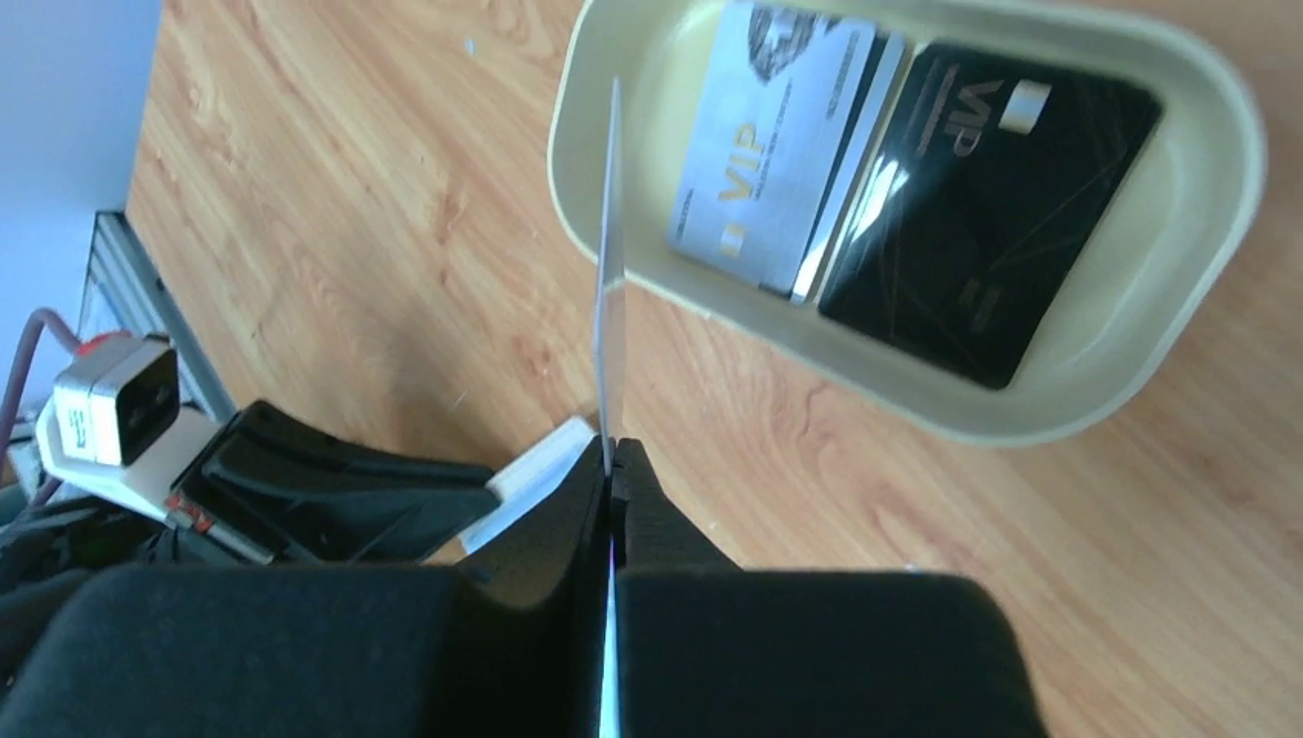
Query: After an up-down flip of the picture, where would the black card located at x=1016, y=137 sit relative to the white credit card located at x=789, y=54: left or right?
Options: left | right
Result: right
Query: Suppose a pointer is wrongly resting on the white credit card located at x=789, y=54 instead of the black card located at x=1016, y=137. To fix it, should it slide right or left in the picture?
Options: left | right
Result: right
